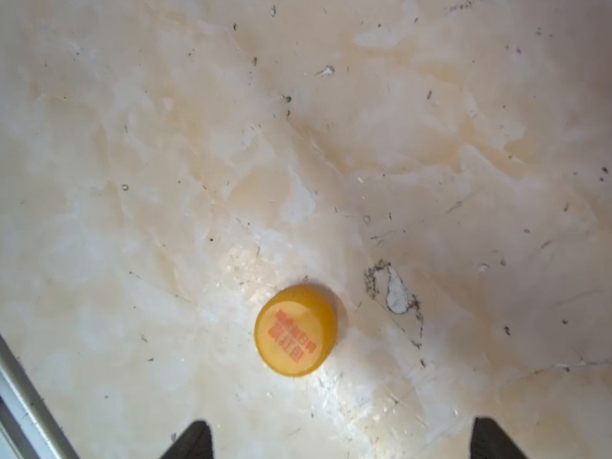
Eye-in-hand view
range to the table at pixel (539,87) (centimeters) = 14.0
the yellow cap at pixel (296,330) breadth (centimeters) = 3.2
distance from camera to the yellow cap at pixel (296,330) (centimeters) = 14.4
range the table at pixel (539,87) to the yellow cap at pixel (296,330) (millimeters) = 118
